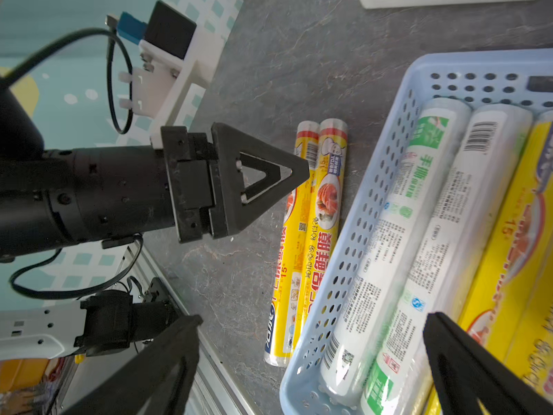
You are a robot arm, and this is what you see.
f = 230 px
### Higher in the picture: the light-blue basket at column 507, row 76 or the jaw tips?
The light-blue basket at column 507, row 76.

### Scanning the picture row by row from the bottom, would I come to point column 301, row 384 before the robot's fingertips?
Yes.

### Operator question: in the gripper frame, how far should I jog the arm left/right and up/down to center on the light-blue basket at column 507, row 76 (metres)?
Right by 0.167 m, up by 0.089 m.

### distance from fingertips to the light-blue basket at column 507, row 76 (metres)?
0.249 m.

